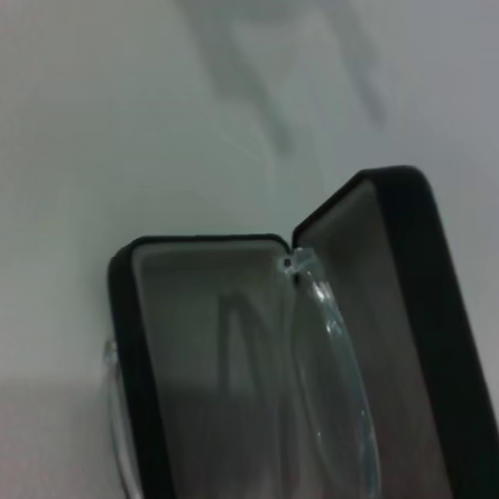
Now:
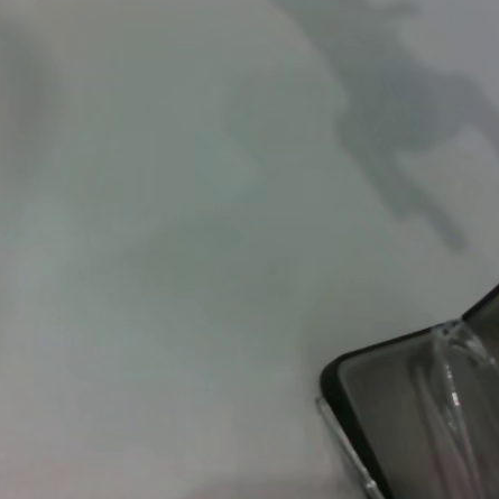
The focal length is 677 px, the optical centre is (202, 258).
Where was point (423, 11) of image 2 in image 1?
out of view
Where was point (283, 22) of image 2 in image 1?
out of view
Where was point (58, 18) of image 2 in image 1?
out of view
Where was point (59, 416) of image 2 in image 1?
out of view
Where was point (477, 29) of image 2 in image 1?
out of view
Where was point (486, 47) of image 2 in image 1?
out of view
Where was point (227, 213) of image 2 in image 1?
out of view
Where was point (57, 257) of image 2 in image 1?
out of view
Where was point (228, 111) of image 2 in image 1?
out of view
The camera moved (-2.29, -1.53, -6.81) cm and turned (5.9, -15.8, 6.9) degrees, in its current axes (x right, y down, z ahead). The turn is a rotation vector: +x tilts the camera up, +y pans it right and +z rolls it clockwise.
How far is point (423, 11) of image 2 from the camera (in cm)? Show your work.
Match in image 1: out of view, so can't triangulate
Depth by eye ≈ 41.1 cm
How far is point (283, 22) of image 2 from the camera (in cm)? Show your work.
Match in image 1: out of view, so can't triangulate
Depth by eye ≈ 36.8 cm
